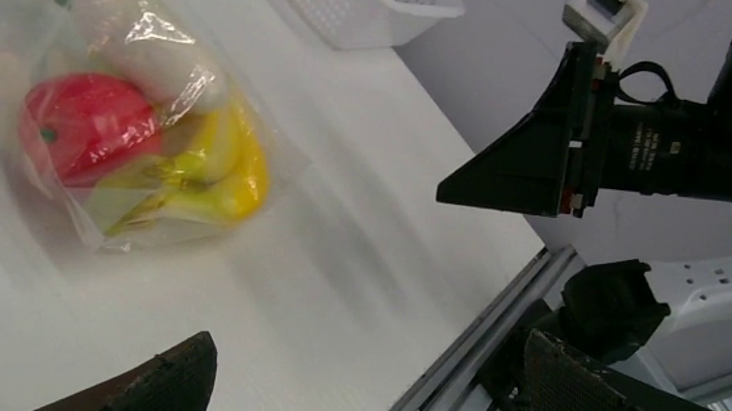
**Question:** Along the direction of approach, how far does the radish lie ahead of the tips?
**Answer:** 23.2 centimetres

**Question:** The radish, relative to the gripper: left side or right side?
**Answer:** Left

